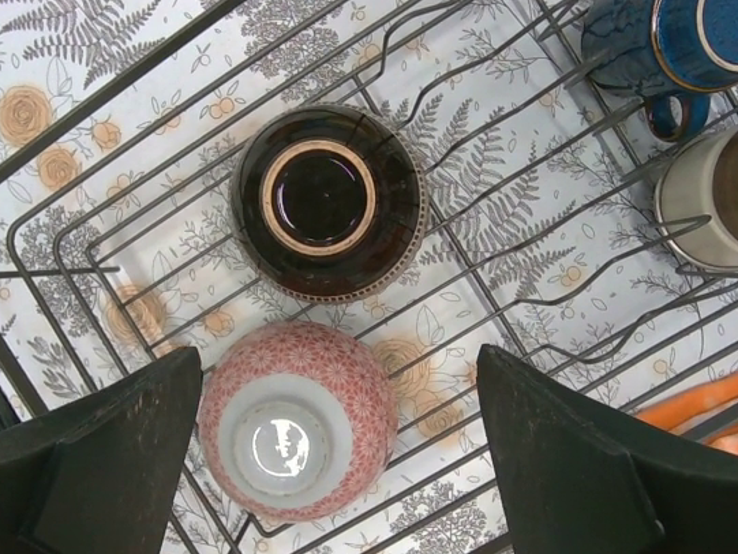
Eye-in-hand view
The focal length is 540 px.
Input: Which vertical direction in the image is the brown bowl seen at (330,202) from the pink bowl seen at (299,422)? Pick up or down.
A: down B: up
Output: B
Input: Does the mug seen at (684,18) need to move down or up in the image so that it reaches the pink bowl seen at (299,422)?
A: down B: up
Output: A
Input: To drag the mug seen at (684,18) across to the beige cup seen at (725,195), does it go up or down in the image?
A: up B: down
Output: B
